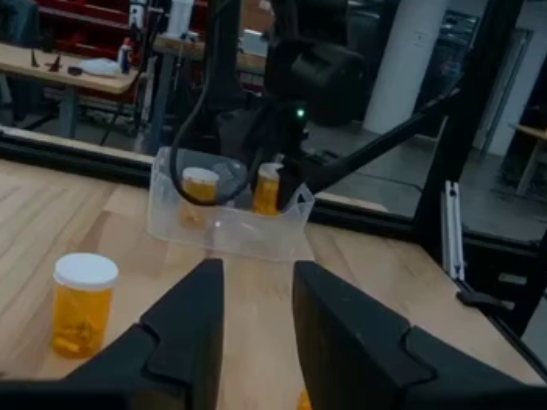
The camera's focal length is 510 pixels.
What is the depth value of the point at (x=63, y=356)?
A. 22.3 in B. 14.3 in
B

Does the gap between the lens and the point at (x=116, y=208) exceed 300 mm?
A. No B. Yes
B

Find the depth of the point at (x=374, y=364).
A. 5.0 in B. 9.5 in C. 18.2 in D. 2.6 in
D

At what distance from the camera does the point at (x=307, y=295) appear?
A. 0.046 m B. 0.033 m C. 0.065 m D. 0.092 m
D

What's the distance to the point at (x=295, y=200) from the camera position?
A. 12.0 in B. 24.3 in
B

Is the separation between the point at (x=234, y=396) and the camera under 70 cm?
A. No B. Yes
B

